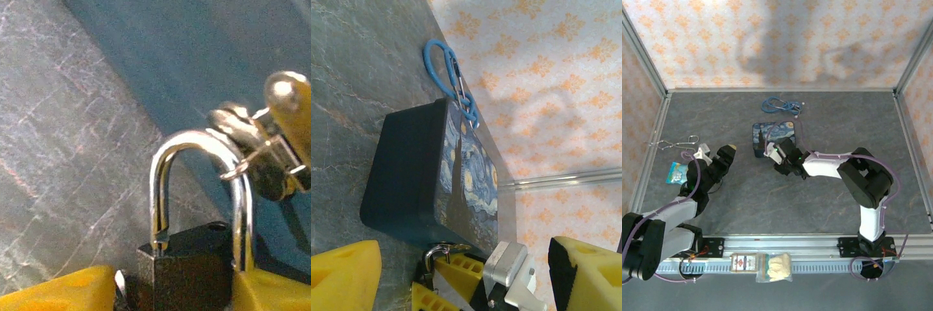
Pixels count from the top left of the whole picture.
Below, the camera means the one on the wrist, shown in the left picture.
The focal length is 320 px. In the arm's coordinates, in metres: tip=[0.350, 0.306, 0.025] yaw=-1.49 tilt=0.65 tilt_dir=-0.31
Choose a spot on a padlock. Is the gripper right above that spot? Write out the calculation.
Padlock: pixel (187, 296)
Spot straight below the gripper: (174, 281)
Gap right in the picture ≈ 0.000 m
Gap up in the picture ≈ -0.001 m
Picture right, in the arm's axes = (cos(yaw), sin(yaw)) = (cos(-1.49), sin(-1.49)) = (0.081, -0.997)
Picture up, in the arm's axes = (-sin(yaw), cos(yaw)) = (0.997, 0.081)
Move = gap right · picture right + gap up · picture up = 0.000 · (0.081, -0.997) + (-0.001) · (0.997, 0.081) = (-0.001, 0.000) m
Goal = tip + move = (0.350, 0.306) + (-0.001, 0.000) = (0.349, 0.306) m
Length of the move = √((-0.001)² + 0.000²) = 0.001 m
Lined up (within 0.02 m)? 0.001 < 0.02, so yes
